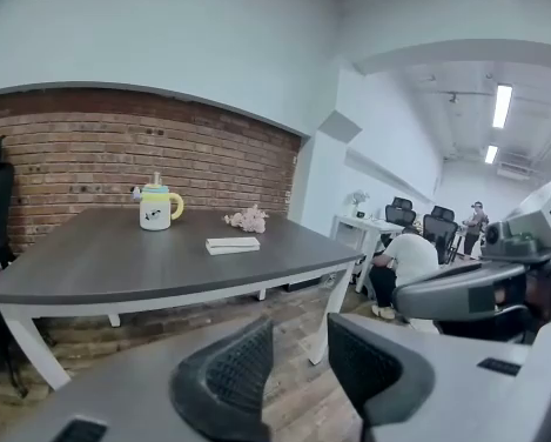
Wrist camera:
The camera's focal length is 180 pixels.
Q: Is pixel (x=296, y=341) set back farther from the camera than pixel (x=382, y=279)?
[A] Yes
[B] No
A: B
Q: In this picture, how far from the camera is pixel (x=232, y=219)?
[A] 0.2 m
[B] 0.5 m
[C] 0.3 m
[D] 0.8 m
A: D
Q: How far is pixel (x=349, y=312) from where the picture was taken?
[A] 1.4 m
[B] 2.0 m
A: A
